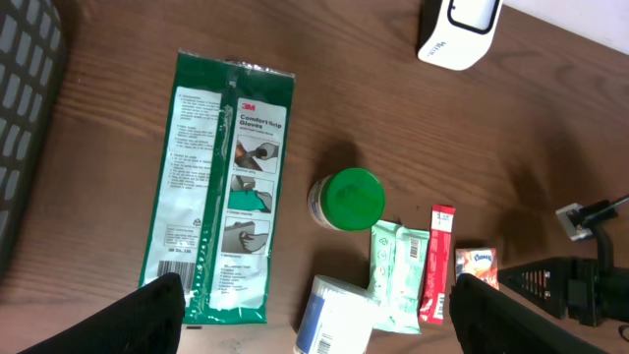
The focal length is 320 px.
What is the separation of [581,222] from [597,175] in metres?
0.26

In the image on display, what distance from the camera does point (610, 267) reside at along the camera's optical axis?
34.2 cm

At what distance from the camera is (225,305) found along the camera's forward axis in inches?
13.69

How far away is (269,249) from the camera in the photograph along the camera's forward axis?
0.37 m

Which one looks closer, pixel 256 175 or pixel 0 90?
pixel 0 90

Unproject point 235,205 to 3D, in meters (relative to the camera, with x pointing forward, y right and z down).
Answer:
(0.361, -0.092, 0.031)

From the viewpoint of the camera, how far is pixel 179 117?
1.194 ft

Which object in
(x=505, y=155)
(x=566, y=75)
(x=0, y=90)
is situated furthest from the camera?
(x=566, y=75)

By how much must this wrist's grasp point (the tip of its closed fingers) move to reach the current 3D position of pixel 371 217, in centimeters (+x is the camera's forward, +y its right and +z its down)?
(23.8, 5.8, 0.8)

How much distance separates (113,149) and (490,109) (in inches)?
20.63

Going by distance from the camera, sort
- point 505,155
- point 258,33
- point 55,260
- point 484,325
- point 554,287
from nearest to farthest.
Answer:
point 484,325, point 55,260, point 554,287, point 258,33, point 505,155

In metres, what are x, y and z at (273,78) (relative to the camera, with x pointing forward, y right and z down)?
(0.404, -0.055, -0.126)

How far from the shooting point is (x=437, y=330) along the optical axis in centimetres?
42.9

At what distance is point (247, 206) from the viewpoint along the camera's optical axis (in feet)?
1.20

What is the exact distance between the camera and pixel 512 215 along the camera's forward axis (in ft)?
1.59

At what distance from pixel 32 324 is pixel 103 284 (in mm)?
68

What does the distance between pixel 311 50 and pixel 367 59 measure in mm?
82

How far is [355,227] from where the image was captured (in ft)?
1.08

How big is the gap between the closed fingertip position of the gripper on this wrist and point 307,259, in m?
0.31

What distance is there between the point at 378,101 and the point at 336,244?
0.20m

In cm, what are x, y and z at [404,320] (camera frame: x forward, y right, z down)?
(39.8, 10.9, 17.8)

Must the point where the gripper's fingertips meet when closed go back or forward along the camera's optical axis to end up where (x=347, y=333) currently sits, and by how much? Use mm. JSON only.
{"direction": "forward", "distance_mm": 234}

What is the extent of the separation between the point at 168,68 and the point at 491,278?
49.3cm

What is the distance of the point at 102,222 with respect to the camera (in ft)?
1.12

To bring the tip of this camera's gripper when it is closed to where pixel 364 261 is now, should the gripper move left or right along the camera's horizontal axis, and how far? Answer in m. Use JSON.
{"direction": "right", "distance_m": 0.062}

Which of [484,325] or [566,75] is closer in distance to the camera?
[484,325]
